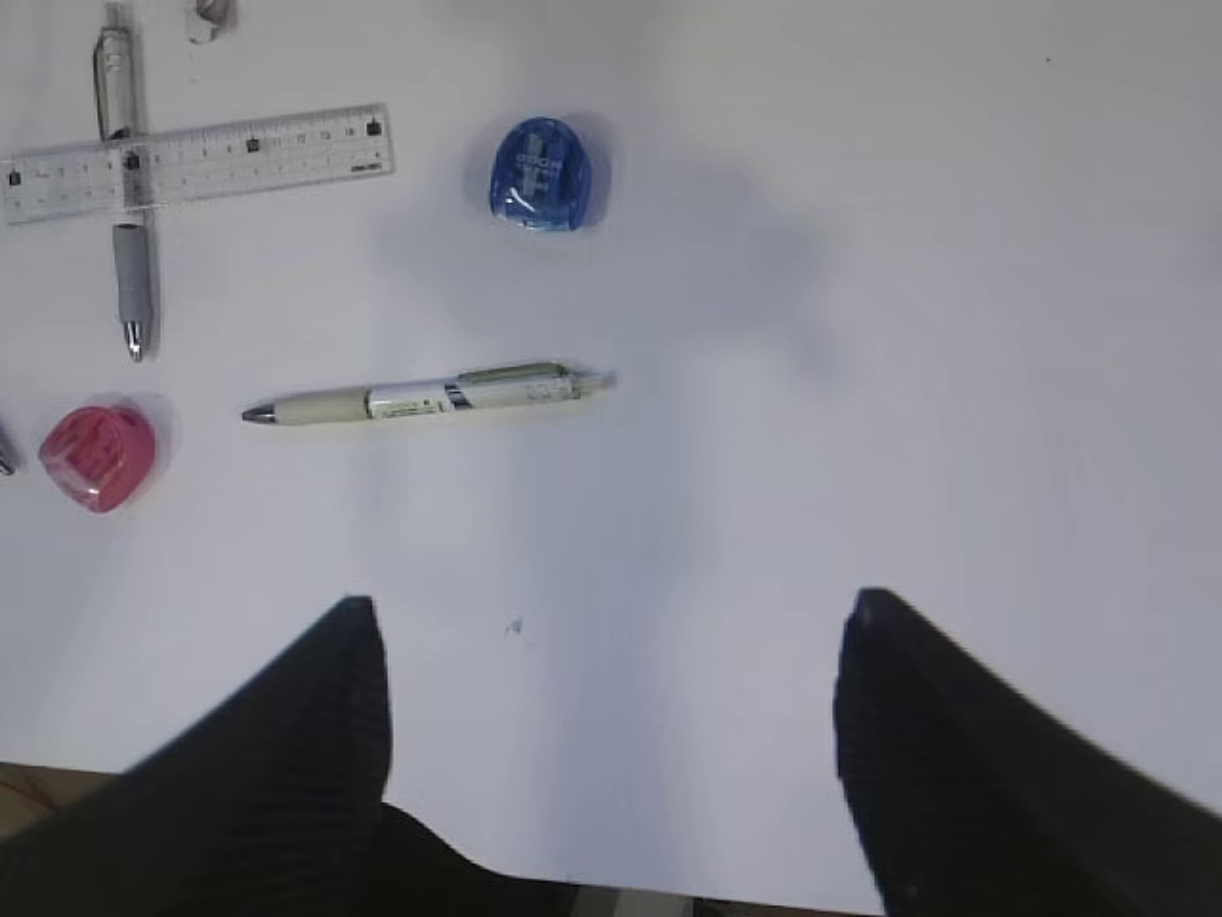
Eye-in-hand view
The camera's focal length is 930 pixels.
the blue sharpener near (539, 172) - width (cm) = 3.8
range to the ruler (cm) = 39.1
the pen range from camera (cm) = 36.7
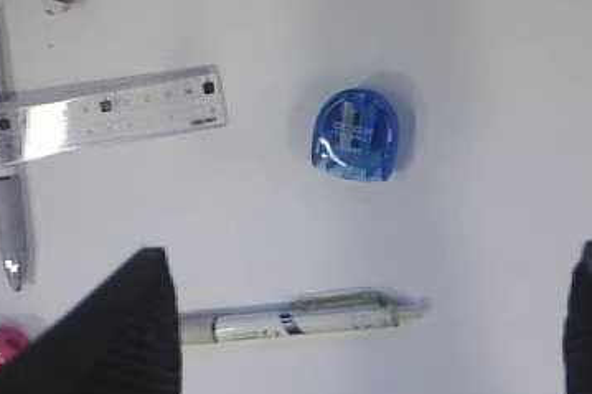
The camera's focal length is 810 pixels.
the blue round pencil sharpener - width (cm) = 3.7
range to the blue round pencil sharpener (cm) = 34.9
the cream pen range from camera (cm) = 36.3
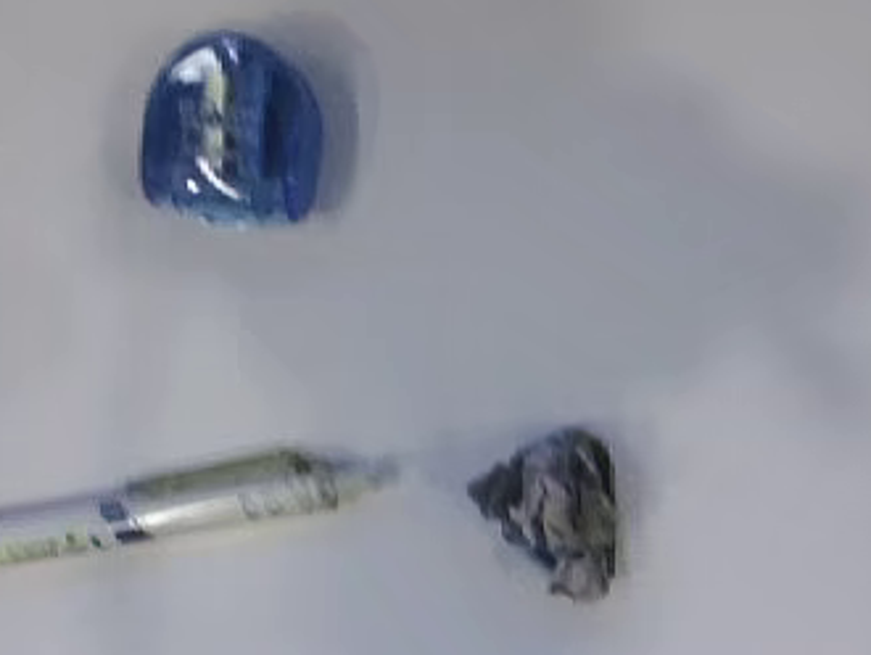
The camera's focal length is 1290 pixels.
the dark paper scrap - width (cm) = 3.2
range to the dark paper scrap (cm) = 26.4
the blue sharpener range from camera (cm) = 27.5
